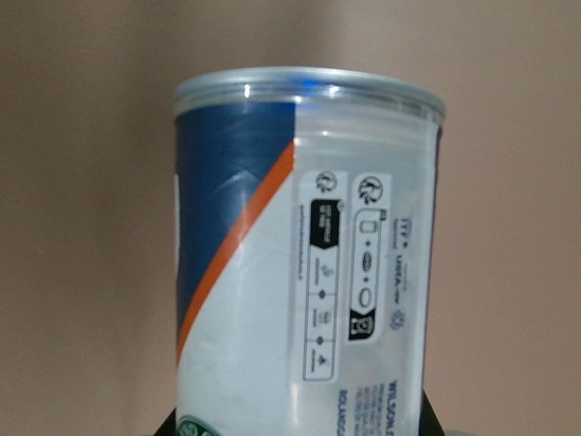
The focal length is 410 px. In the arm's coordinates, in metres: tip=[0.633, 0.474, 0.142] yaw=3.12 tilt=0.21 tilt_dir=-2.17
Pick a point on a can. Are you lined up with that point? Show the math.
Can: at (305, 175)
Where the gripper would land: (305, 404)
Gap right in the image ~ -0.004 m
Gap up in the image ~ 0.073 m
Image right, in the arm's axes = (cos(yaw), sin(yaw)) = (cos(3.12), sin(3.12)) = (-1.000, 0.022)
Image up, in the arm's axes = (-sin(yaw), cos(yaw)) = (-0.022, -1.000)
Move = gap right * image right + gap up * image up = -0.004 * (-1.000, 0.022) + 0.073 * (-0.022, -1.000) = (0.002, -0.073) m
Target = tip + move = (0.633, 0.474) + (0.002, -0.073) = (0.635, 0.401) m
Distance to move = sqrt(0.002**2 + (-0.073)**2) = 0.073 m
Lined up (within 0.02 m)? 0.073 >= 0.02, so no
